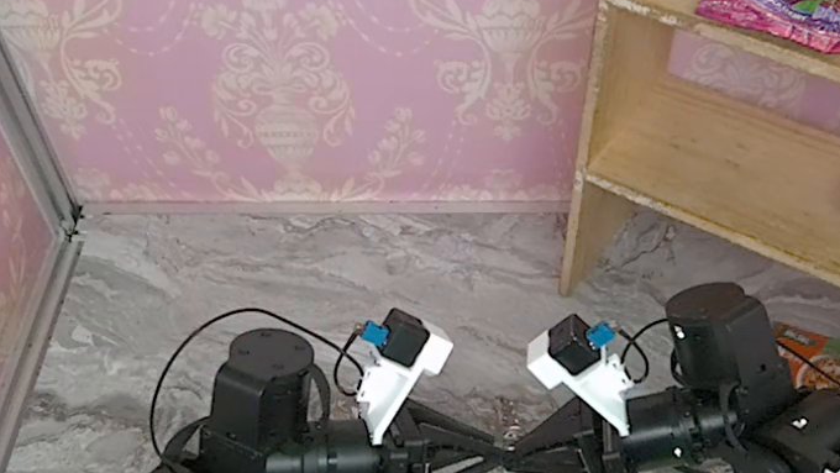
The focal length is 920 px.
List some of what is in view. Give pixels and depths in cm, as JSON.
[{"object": "green orange food packet", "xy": [827, 361], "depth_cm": 105.4}]
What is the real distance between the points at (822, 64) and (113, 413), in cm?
80.8
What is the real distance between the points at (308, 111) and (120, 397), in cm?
41.2
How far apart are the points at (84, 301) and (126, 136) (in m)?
0.224
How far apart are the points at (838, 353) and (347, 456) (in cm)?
66.8
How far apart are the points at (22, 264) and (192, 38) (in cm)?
37.9
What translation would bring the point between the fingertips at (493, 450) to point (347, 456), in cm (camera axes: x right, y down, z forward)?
-10.7, -0.7, -6.6
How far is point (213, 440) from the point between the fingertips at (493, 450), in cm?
22.3
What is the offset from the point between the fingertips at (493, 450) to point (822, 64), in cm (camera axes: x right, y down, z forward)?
26.9, -31.0, 2.4
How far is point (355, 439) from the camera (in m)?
0.665
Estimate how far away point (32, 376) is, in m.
1.078
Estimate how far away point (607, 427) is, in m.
0.673
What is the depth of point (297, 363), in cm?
61.6
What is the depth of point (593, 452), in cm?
69.1
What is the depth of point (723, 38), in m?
0.779
